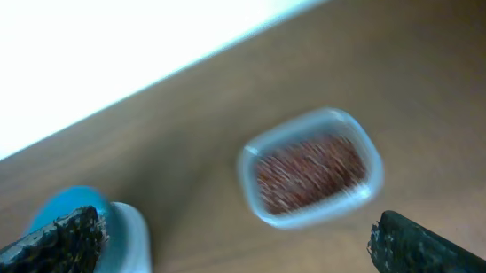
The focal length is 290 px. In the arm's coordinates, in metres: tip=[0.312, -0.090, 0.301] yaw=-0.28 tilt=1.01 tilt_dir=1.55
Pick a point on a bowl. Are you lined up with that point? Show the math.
Bowl: pixel (326, 120)
Spot straight below the gripper: (337, 269)
Gap right in the image ≈ 0.019 m (measured parallel to the ground, though from here the point appears left of the landing spot)
Gap up in the image ≈ 0.167 m
Image right, in the arm's axes = (cos(yaw), sin(yaw)) = (cos(-0.28), sin(-0.28)) = (0.961, -0.276)
Image up, in the arm's axes = (-sin(yaw), cos(yaw)) = (0.276, 0.961)
Move = gap right × image right + gap up × image up = 0.019 × (0.961, -0.276) + 0.167 × (0.276, 0.961) = (0.064, 0.155) m
Target = tip + move = (0.312, -0.090) + (0.064, 0.155) = (0.376, 0.065) m
Distance to move = √(0.064² + 0.155²) = 0.168 m
Lined up (within 0.02 m)? 0.168 ≥ 0.02, so no
